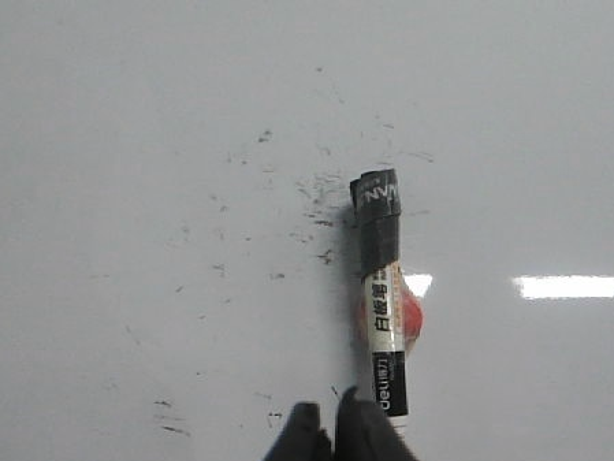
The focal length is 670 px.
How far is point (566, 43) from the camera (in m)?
0.32
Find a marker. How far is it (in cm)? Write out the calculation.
Position in the image: (374, 190)
Edges: (366, 305), (402, 301)
Size in pixels = √((402 − 366)² + (305 − 301)²) = 36 px
Real size ≈ 1.6 cm
Distance = focal length × real size / size in pixels = 670 × 1.6 / 36 = 29.8 cm
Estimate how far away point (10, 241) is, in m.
0.32
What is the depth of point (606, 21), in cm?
32.1
